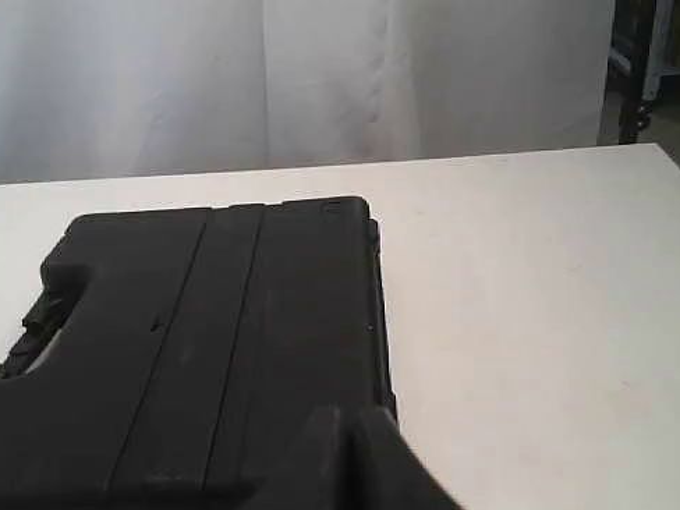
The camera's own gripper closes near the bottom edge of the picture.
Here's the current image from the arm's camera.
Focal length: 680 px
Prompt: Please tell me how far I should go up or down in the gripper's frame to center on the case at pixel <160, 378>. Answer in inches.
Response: down: 3.0 in

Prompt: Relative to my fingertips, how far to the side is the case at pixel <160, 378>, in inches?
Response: left: 3.4 in

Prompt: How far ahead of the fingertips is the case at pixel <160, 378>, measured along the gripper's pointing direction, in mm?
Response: 202 mm

